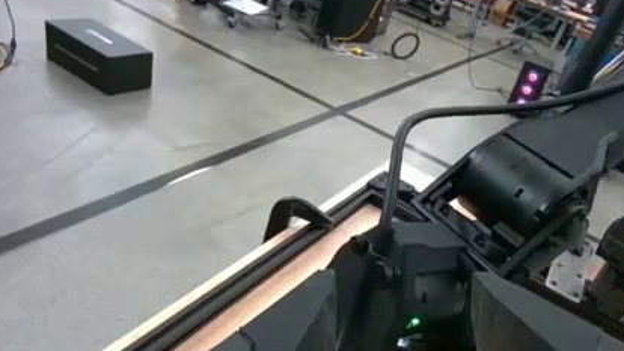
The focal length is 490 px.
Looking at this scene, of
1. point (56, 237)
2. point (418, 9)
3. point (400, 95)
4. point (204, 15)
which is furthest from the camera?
point (418, 9)

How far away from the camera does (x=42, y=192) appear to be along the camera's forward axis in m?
1.975

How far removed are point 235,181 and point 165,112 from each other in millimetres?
720

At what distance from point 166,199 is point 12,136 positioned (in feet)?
2.478

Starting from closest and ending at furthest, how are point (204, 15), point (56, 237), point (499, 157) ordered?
point (499, 157)
point (56, 237)
point (204, 15)

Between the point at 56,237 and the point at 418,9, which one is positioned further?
the point at 418,9

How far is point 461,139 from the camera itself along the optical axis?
3.384 m

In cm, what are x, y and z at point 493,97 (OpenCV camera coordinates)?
(170.5, -73.3, 446.9)

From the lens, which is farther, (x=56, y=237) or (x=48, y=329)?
(x=56, y=237)

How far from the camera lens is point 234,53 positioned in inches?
148.69

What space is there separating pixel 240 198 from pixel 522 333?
216.8cm

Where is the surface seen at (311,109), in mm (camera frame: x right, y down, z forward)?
(6, -427, 3230)

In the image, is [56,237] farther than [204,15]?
No

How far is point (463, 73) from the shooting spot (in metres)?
4.903

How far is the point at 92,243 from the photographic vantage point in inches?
70.55

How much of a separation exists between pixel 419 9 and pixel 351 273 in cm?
582.4

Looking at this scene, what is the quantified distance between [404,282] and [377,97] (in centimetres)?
358.1

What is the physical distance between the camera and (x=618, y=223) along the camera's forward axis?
0.548m

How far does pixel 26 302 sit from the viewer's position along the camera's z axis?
1.517 metres

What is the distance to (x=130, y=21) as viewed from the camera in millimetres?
3827

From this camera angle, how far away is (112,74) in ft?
9.005

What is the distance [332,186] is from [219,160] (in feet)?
1.865

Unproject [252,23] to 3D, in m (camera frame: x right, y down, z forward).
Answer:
(-0.515, -1.354, 4.522)
